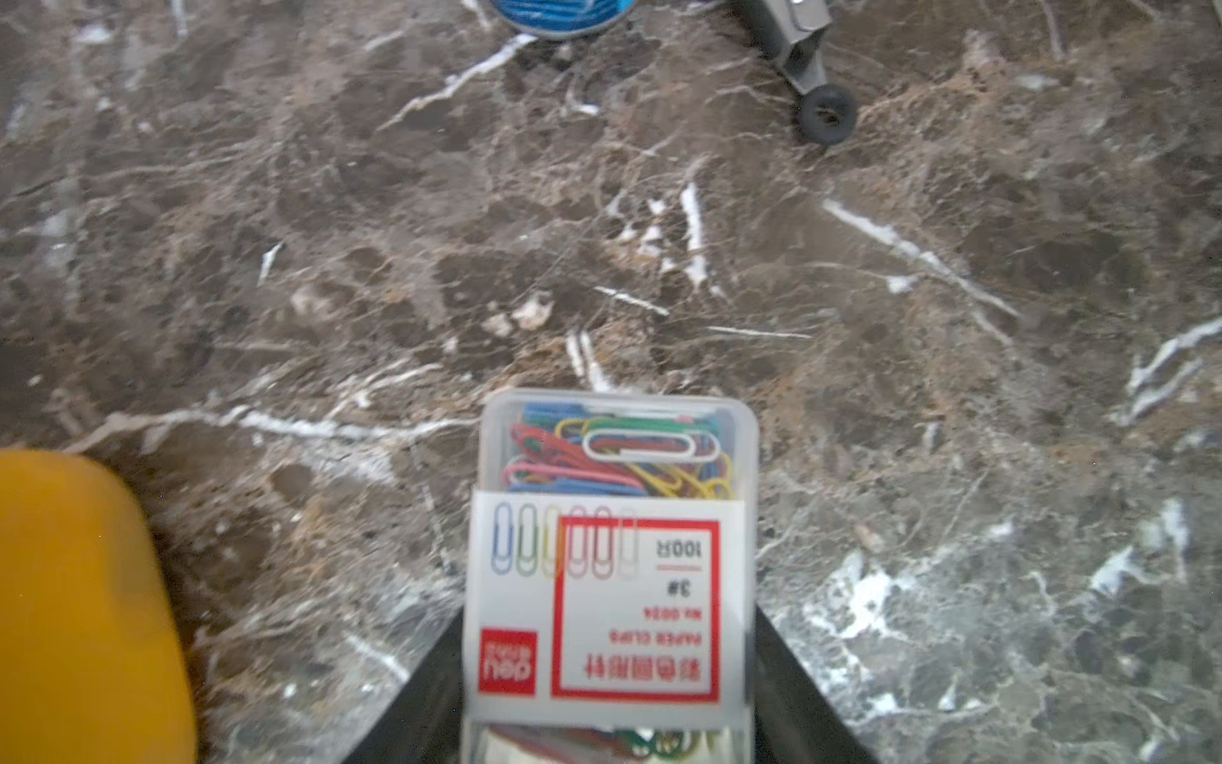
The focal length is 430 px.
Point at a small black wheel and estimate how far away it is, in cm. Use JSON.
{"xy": [829, 104], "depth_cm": 17.3}
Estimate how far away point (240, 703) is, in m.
0.158
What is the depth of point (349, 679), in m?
0.158
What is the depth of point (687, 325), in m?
0.169
